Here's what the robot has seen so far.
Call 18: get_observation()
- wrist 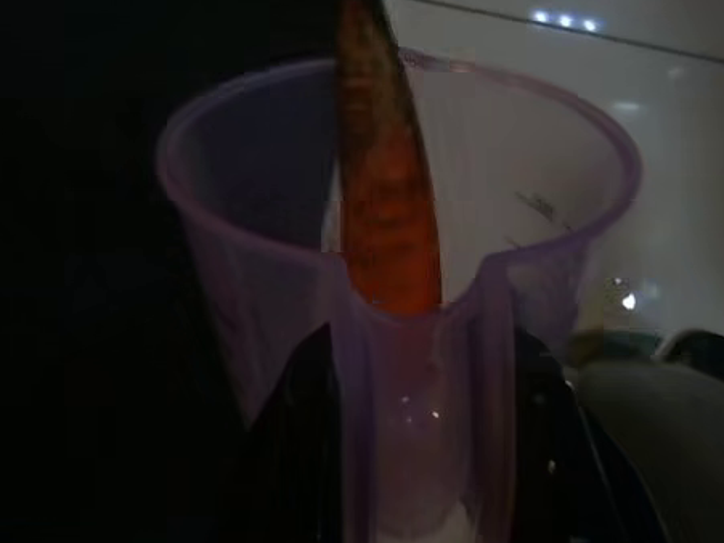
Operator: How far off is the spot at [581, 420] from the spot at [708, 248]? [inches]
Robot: About 24 inches.
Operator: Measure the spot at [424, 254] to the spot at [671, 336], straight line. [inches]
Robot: About 22 inches.
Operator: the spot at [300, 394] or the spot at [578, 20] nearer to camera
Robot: The spot at [300, 394].
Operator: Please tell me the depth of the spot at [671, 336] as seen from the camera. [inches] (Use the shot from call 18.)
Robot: About 24 inches.
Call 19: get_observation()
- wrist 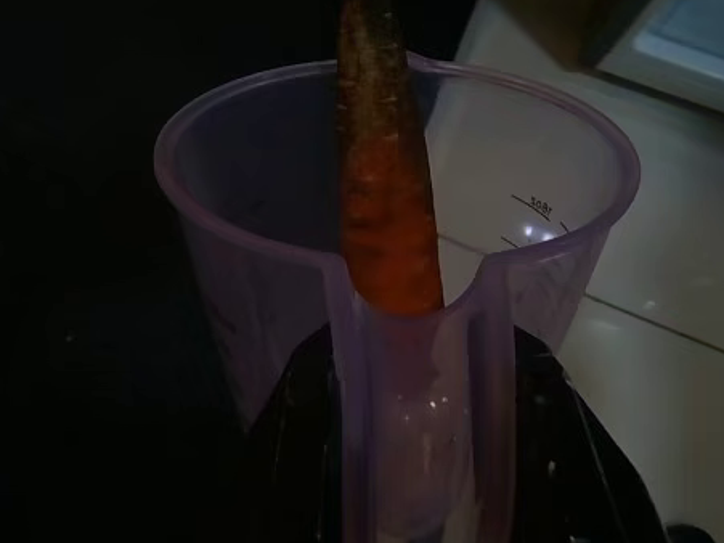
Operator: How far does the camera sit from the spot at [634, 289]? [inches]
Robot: About 26 inches.
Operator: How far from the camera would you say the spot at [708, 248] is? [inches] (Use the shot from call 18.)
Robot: About 24 inches.
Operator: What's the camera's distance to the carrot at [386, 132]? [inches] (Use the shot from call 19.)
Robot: About 4 inches.
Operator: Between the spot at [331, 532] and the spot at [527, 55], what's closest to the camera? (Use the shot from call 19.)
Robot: The spot at [331, 532].
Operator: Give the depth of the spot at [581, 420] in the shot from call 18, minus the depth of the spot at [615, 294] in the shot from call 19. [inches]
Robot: -23 inches.
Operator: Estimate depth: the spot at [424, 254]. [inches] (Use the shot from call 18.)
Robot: About 5 inches.
